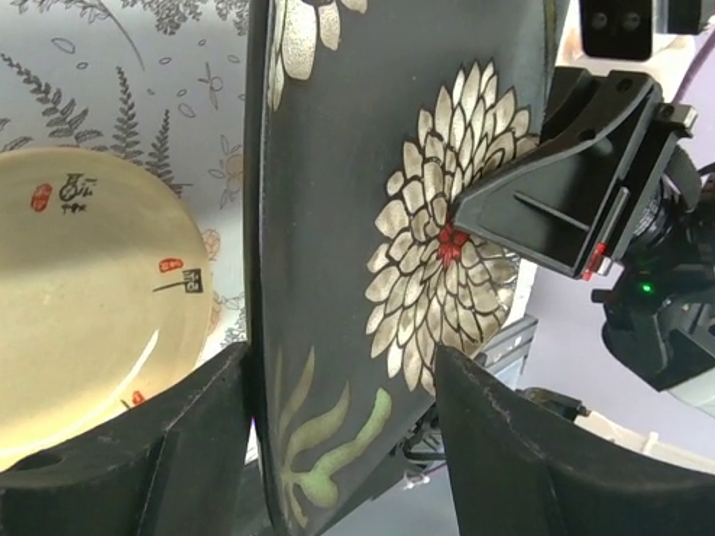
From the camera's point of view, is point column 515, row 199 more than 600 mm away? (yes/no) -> no
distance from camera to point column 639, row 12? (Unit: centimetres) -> 28.3
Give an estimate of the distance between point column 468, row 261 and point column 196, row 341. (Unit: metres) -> 0.138
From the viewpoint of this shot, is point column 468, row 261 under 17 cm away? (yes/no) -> no
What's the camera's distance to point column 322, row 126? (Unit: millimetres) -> 147
